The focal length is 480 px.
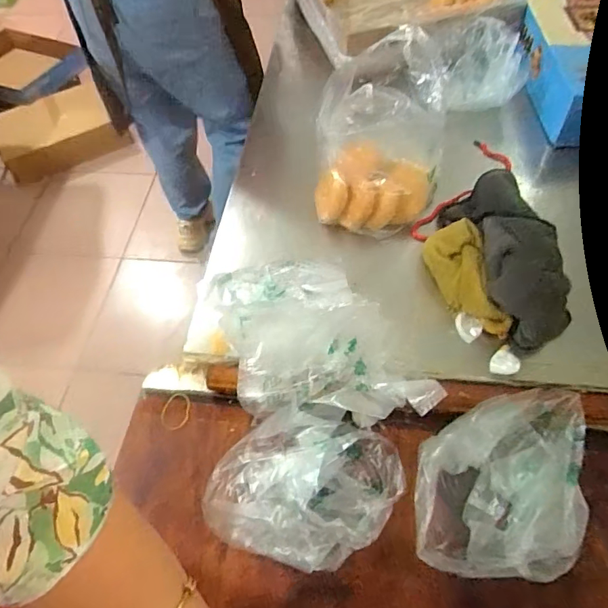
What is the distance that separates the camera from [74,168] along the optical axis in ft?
5.91

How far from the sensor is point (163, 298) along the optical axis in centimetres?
146.0

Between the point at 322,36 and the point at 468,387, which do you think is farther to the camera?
the point at 322,36

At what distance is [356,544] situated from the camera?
1.489 feet

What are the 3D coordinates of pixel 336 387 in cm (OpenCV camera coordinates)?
(3.5, 8.9, 50.7)

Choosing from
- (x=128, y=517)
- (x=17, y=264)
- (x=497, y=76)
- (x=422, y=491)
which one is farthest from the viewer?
(x=17, y=264)

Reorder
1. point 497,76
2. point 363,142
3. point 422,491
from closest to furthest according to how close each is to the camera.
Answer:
point 422,491 < point 363,142 < point 497,76

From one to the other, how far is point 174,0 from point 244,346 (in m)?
0.71

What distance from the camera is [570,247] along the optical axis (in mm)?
723

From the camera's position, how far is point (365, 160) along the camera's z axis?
598 millimetres

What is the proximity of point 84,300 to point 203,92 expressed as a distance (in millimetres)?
757

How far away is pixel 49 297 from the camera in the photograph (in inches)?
55.76

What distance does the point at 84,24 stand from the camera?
1.01m

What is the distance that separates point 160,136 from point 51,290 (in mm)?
574

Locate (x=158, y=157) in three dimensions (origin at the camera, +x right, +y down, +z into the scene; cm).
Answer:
(-40.3, -40.5, 132.0)

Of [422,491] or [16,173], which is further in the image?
[16,173]

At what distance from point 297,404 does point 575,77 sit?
0.61m

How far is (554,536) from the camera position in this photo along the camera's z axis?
17.58 inches

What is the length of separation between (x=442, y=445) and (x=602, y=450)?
0.605 feet

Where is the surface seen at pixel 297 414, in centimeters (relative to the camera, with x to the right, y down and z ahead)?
(-0.7, 11.7, 50.6)

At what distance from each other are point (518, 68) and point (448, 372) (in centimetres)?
49.5

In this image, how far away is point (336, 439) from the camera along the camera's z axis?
1.658 ft

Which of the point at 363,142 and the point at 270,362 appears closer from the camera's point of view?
the point at 270,362
